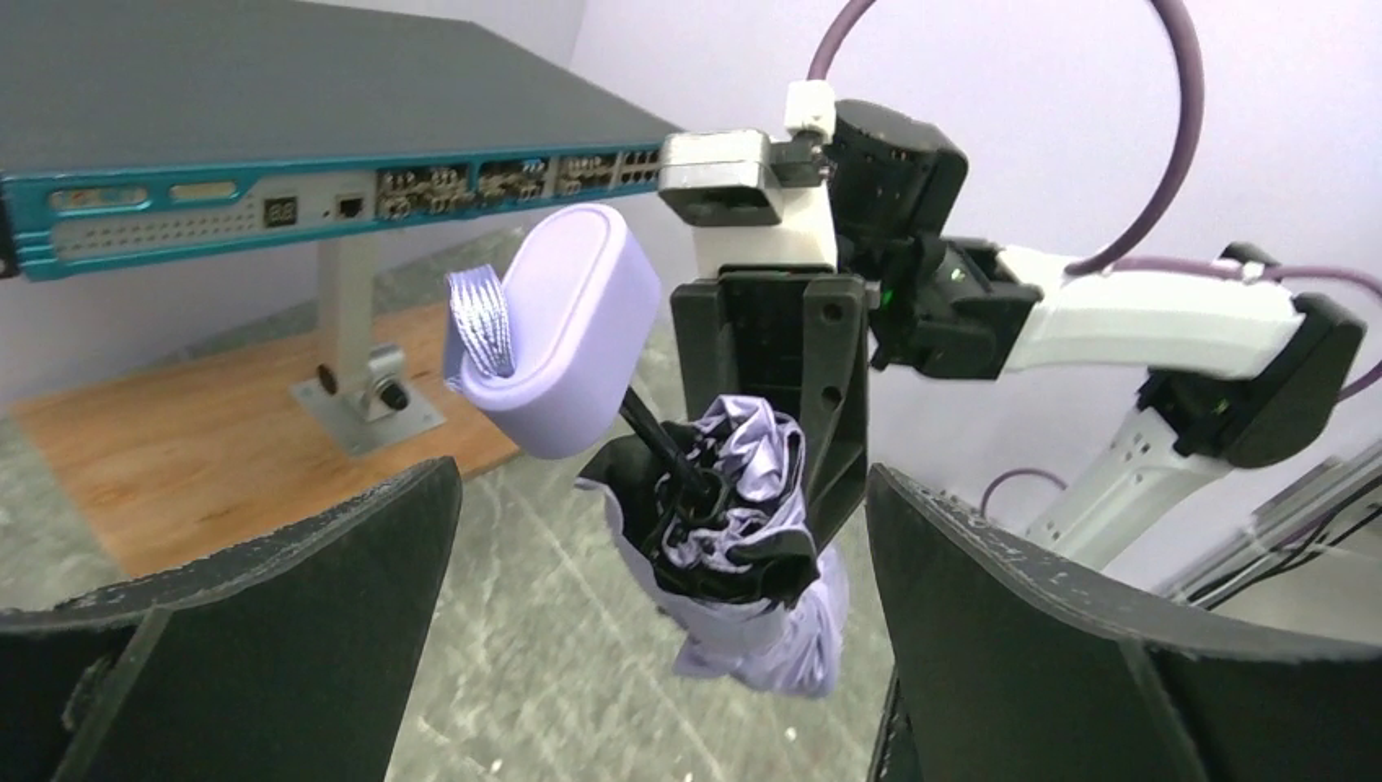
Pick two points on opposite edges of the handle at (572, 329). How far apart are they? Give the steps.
True span ~ 5.2 cm
Edge pixels: (462, 395), (658, 278)
Span in the image = sqrt((658 - 462)**2 + (395 - 278)**2) = 228 px
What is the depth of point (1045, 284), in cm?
39.1
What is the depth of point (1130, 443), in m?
0.500
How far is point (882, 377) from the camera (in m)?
0.915
